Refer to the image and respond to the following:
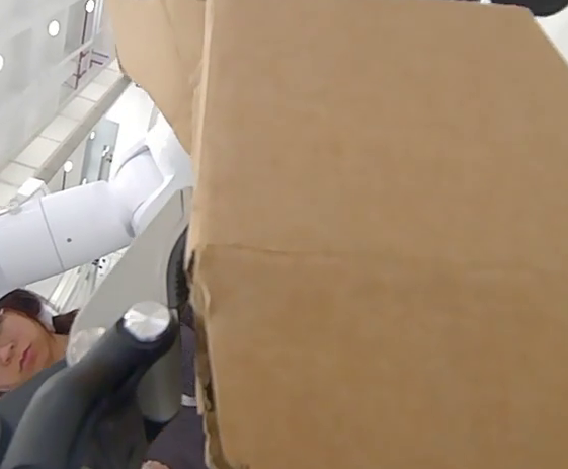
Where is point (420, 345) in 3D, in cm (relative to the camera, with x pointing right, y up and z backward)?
(1.7, -1.4, -6.5)

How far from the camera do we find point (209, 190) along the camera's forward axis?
71 mm

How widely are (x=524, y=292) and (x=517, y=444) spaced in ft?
0.063

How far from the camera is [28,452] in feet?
0.203

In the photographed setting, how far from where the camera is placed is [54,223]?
50.6 cm

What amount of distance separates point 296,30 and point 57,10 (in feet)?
22.638

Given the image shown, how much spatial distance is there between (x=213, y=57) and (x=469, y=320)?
65 mm

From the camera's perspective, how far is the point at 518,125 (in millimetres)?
89

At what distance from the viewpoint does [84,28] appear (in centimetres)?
621.3

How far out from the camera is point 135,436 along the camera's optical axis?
80 millimetres

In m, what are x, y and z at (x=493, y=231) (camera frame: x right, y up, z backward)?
(0.030, 0.001, -0.073)

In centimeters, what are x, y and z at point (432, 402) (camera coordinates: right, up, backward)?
(1.8, -2.0, -6.3)

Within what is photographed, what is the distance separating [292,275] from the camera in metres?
0.066

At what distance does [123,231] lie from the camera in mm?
538

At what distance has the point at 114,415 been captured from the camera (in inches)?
2.95

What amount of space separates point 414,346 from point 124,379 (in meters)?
0.044

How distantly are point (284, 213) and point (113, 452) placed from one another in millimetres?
45

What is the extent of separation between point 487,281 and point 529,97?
4.6 centimetres
